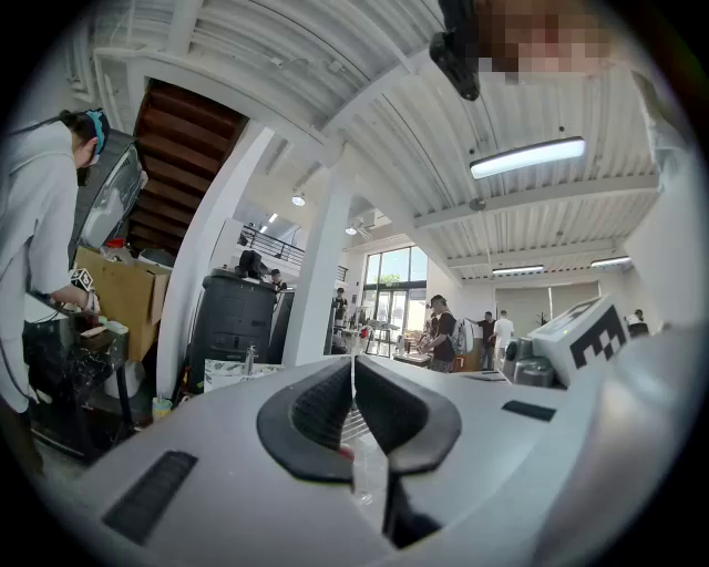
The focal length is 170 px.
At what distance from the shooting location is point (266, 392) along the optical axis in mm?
61

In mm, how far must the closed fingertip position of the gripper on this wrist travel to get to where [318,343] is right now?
1111

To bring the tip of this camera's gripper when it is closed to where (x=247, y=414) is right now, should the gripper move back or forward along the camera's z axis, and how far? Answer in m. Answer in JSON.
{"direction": "back", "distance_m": 0.064}

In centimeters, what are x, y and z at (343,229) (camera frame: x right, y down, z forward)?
(-6.5, -40.3, 136.1)

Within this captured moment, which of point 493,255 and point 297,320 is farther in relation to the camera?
point 493,255

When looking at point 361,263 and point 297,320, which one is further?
point 361,263

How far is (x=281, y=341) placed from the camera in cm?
149.3

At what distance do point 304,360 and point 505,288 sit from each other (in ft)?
18.836

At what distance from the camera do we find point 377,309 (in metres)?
6.020

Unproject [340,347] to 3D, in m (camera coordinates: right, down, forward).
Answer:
(-0.149, 0.927, 2.128)

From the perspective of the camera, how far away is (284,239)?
6.124 meters

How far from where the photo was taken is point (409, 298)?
5.712m

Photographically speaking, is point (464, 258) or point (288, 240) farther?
point (288, 240)

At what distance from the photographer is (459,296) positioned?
192.38 inches

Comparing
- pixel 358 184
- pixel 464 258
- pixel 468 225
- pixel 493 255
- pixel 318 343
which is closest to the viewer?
pixel 318 343

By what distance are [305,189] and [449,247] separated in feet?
17.331

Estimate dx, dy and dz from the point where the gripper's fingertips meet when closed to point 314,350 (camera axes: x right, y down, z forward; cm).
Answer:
(-26.8, 44.9, 97.4)

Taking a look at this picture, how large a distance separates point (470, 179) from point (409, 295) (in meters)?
4.725

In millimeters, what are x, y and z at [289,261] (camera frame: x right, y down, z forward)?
(-2408, -624, 6239)

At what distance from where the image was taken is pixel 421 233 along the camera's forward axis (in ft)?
8.911

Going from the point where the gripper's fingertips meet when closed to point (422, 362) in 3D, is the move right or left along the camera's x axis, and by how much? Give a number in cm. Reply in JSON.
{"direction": "right", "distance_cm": 82.4}

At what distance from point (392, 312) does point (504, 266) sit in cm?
369.8

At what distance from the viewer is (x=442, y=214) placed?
215.7cm

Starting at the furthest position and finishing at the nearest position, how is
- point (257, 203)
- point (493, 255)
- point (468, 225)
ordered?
point (257, 203), point (493, 255), point (468, 225)

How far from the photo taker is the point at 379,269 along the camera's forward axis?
20.783 ft

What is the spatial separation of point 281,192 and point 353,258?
12.358 feet

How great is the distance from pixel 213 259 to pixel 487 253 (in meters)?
4.458
